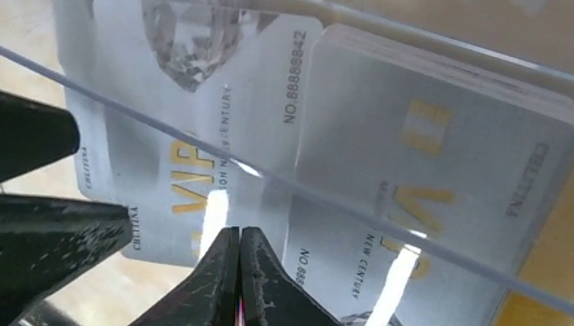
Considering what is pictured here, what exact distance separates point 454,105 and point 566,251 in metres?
0.035

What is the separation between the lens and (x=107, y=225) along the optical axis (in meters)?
0.130

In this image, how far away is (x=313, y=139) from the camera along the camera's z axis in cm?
13.1

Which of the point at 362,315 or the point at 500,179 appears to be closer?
the point at 500,179

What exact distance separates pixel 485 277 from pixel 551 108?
0.128 feet

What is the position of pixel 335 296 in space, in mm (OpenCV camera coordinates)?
(13, 35, 149)

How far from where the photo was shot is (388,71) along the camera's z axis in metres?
0.116

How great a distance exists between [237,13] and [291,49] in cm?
1.5

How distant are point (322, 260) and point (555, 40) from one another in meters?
0.074

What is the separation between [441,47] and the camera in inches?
4.69

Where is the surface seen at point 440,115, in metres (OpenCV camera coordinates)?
(0.030, -0.009, 0.114)

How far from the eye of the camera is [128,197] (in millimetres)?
162

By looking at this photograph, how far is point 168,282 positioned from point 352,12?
0.468 feet

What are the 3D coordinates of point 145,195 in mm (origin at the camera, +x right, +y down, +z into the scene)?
(-41, 10, 160)

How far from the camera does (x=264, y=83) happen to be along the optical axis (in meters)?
0.133

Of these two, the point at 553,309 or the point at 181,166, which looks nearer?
the point at 553,309

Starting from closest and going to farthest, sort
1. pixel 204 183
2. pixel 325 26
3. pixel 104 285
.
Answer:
pixel 325 26, pixel 204 183, pixel 104 285

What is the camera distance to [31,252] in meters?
0.117

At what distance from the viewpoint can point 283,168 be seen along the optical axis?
139 mm

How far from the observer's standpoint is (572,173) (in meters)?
0.104

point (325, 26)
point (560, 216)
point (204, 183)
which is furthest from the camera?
point (204, 183)

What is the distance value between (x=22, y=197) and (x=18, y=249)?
0.011 metres
